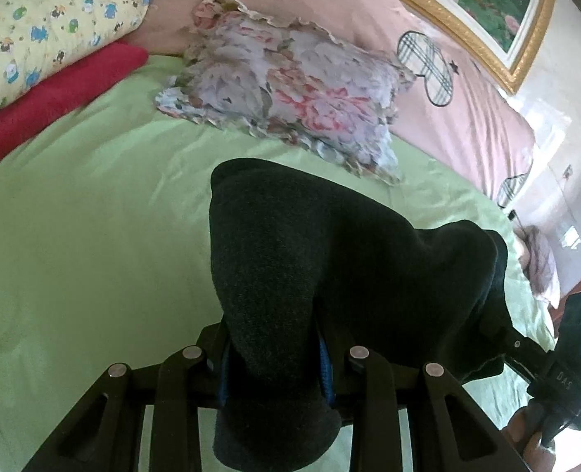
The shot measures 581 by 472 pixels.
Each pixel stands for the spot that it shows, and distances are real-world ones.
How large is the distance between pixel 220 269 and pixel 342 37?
0.506 metres

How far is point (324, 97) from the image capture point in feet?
1.262

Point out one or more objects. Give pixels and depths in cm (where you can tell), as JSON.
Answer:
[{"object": "pink duvet", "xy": [465, 97], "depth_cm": 49.3}, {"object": "dark charcoal pants", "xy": [321, 250], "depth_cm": 12.4}, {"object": "yellow patterned pillow", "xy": [33, 31]}, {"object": "floral pillow", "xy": [289, 89], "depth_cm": 37.3}, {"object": "green bed sheet", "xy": [73, 230], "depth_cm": 17.3}, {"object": "framed painting", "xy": [487, 10]}]

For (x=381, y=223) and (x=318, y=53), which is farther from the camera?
(x=318, y=53)

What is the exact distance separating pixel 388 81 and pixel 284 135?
250mm

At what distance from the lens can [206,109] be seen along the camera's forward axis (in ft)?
1.223

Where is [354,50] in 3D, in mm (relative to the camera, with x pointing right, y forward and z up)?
(129, 382, 355)

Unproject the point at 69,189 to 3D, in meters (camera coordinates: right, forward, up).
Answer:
(-0.230, 0.190, 0.051)

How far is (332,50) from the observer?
0.369m

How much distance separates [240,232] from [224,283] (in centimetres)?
2.3

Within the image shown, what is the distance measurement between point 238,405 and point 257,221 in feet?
0.258

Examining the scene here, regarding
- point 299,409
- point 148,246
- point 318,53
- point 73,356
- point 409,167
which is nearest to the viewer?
point 299,409

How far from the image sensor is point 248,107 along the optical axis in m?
0.380

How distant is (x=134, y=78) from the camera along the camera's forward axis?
35.8cm

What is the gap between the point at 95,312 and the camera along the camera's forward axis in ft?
0.486

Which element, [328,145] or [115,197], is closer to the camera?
[115,197]

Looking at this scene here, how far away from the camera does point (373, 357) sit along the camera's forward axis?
0.248 ft

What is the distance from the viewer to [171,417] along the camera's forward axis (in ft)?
0.152
